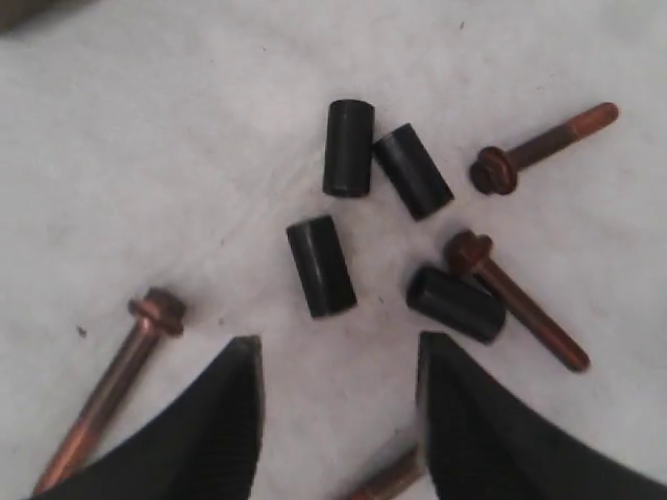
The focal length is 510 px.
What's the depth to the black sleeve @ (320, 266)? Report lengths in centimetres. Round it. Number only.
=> 18
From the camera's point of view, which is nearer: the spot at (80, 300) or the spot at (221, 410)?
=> spot at (221, 410)
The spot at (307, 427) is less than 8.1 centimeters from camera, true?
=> Nope
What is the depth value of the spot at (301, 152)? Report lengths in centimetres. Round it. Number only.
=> 20
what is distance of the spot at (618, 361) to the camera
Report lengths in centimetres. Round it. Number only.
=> 22
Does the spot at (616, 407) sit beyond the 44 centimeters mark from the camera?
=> Nope
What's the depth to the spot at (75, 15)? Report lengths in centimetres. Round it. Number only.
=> 18
